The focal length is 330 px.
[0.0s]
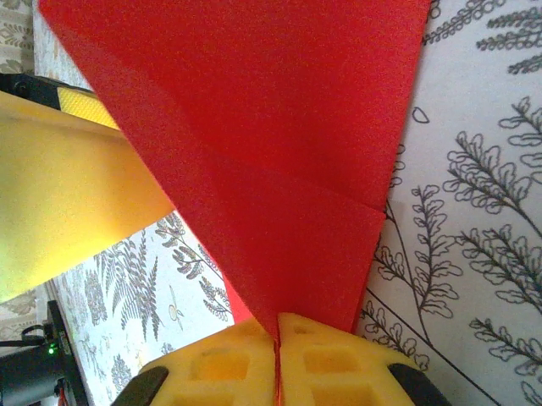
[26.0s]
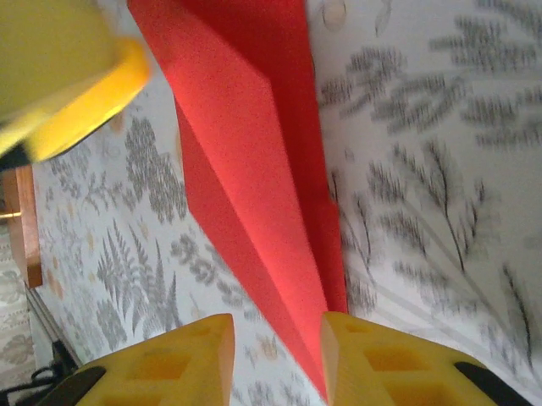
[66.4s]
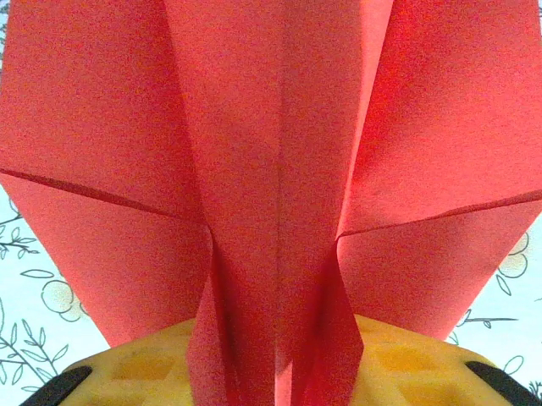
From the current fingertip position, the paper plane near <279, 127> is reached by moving 0 mm to the right, 57 mm up and 3 mm back.
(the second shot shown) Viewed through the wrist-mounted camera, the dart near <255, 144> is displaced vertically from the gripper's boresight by 36 mm up.
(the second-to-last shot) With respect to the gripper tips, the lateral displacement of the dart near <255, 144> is 8 mm to the left.
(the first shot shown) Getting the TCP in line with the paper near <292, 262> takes 4 mm to the right and 22 mm up.
